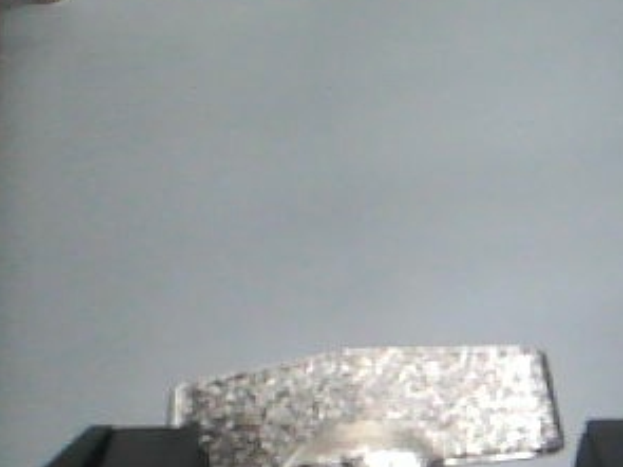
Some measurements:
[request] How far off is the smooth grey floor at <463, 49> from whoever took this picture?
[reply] It's 1.77 metres away.
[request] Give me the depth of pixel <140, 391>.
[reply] About 1.43 metres.
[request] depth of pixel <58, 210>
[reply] About 1.65 metres.
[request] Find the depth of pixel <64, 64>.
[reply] It's roughly 1.87 metres from the lens.
